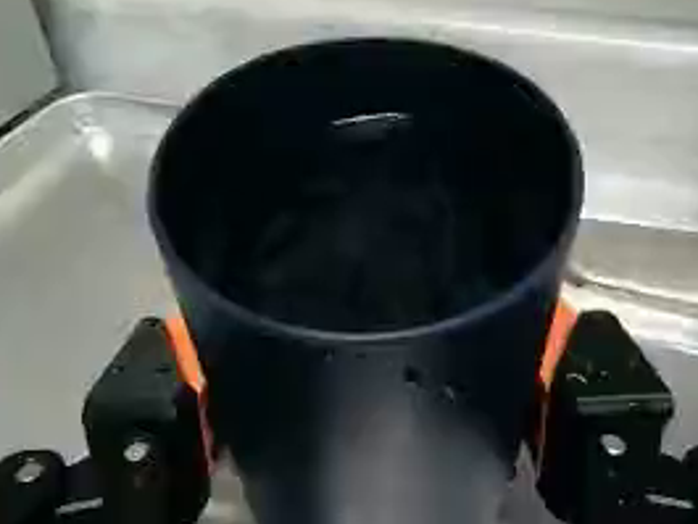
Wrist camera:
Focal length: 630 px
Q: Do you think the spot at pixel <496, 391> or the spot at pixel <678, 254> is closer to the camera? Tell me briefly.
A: The spot at pixel <496, 391>, by the look of it.
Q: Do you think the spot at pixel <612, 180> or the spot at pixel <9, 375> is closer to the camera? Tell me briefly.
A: The spot at pixel <9, 375>, by the look of it.
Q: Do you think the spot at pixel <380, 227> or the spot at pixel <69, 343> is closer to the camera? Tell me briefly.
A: The spot at pixel <380, 227>, by the look of it.
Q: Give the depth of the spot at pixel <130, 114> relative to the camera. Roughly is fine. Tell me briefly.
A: Approximately 45 cm.
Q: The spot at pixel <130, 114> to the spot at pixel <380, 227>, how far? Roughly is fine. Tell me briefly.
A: Best guess: 34 cm.
